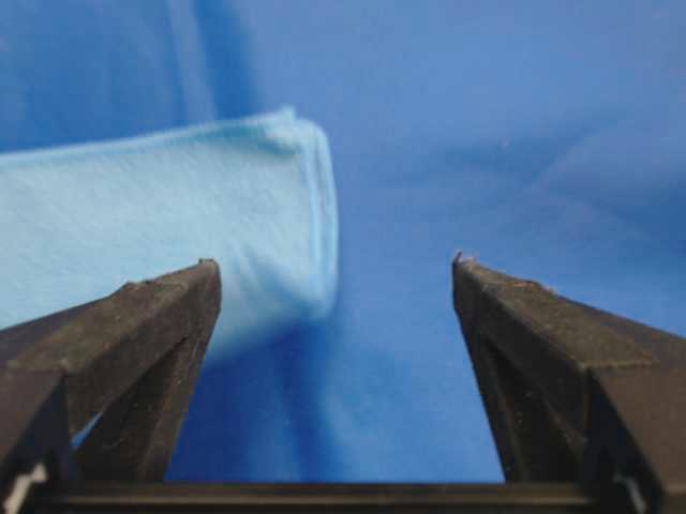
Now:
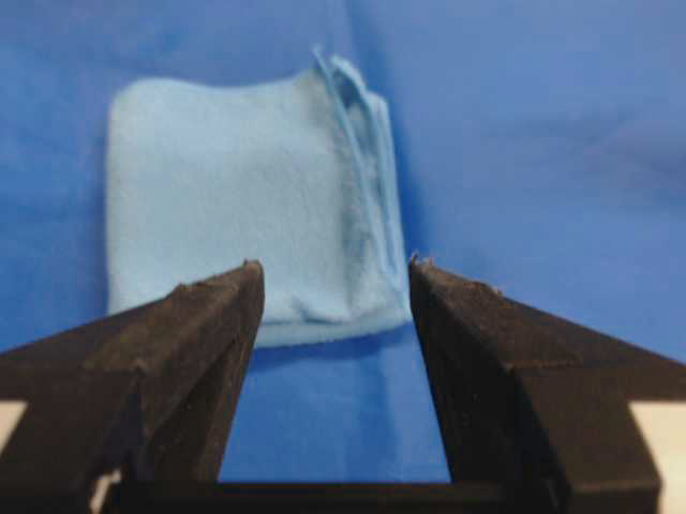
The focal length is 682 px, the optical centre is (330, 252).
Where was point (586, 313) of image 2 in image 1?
hidden
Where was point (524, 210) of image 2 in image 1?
hidden
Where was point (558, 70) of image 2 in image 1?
[501, 69]
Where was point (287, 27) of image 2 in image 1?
[126, 25]
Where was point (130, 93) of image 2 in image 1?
out of view
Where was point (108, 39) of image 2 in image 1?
out of view
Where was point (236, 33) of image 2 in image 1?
[54, 41]
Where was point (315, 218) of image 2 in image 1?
hidden
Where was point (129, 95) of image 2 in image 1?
out of view
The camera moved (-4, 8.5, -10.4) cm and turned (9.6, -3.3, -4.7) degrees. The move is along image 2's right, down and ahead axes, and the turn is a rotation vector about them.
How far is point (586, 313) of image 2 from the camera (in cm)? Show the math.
Match in image 1: hidden, so can't triangulate
Estimated depth: about 32.3 cm
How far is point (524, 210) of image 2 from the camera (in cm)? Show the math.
Match in image 1: hidden, so can't triangulate
Estimated depth: about 35.3 cm
